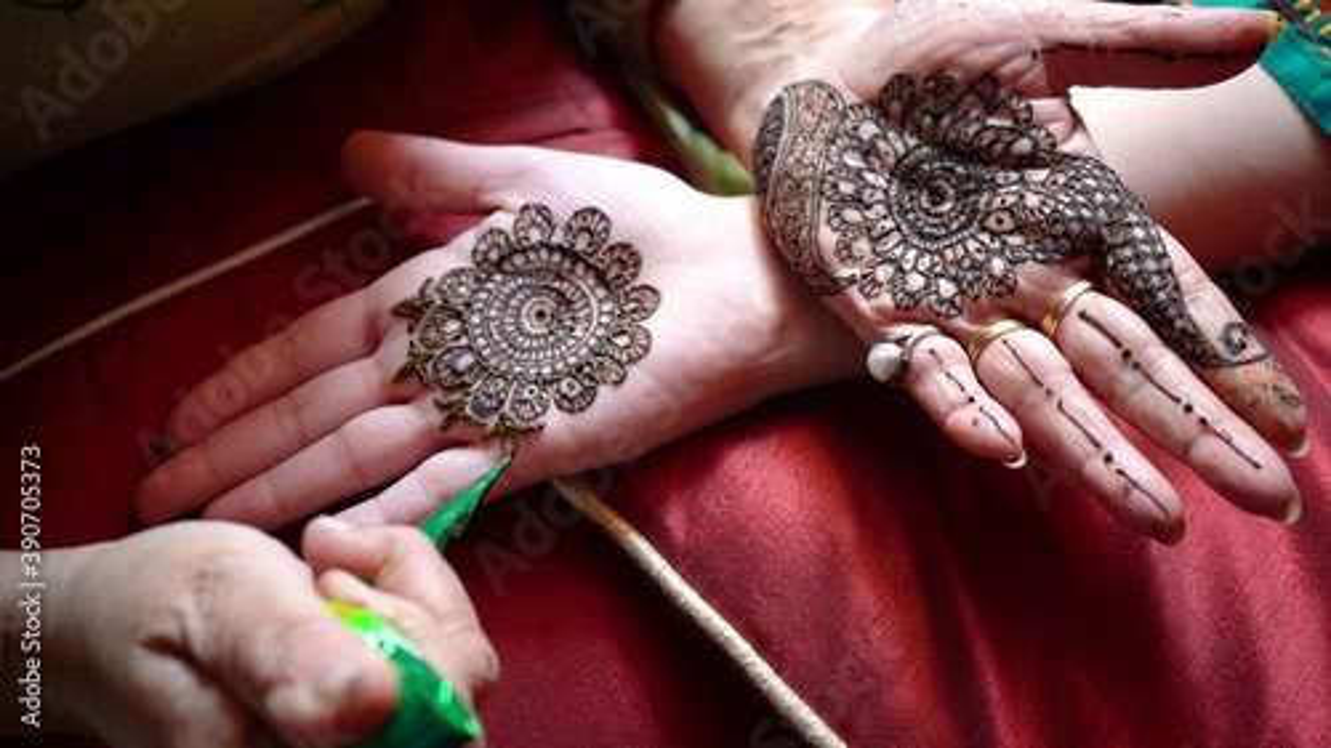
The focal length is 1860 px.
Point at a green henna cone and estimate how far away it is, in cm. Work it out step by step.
Position in the image: (464, 507)
Endpoints: (432, 541), (512, 443)
Size in the image = √((512 - 432)² + (541 - 443)²) = 127 px
Real size ≈ 3.3 cm
Depth = focal length · real size / size in the image = 1860 · 3.3 / 127 = 48.3 cm
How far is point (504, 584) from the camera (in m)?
0.521
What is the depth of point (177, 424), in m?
0.542
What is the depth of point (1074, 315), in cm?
50.4
